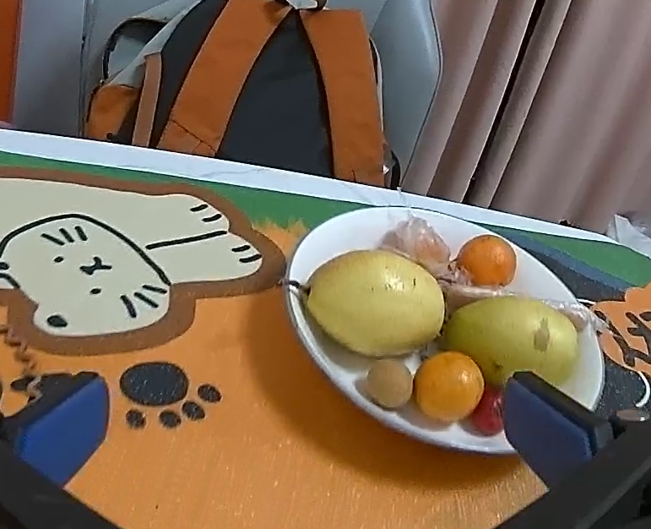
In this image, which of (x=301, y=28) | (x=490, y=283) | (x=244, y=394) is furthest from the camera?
(x=301, y=28)

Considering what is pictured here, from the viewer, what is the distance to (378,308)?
13.30 inches

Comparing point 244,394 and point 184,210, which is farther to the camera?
point 184,210

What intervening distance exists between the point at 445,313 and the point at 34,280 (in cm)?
25.4

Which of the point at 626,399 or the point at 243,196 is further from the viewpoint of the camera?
the point at 243,196

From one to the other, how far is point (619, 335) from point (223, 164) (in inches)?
13.88

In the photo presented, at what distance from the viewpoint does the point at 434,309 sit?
351mm

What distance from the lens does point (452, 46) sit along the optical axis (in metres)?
1.545

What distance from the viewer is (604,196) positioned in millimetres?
1912

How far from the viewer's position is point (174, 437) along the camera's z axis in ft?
0.994

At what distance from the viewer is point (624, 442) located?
87 millimetres

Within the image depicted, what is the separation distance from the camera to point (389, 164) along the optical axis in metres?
0.779

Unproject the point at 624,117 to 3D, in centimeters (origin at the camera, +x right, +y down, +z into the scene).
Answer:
(91.5, -43.5, 172.6)

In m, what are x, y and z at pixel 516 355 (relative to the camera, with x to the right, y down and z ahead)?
(0.105, 0.051, 0.335)

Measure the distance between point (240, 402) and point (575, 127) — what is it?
1.651 m

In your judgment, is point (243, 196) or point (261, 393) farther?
point (243, 196)

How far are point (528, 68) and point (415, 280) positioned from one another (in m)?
1.428

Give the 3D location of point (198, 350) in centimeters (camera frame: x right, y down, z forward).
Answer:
(-7.2, 4.9, 35.2)

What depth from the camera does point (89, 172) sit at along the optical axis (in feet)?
1.496

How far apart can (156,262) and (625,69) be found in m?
1.642

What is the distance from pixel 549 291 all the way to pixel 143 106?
488 mm

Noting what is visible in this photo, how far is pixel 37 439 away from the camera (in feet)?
0.336

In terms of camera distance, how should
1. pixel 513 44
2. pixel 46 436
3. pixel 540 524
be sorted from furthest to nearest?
pixel 513 44 → pixel 46 436 → pixel 540 524
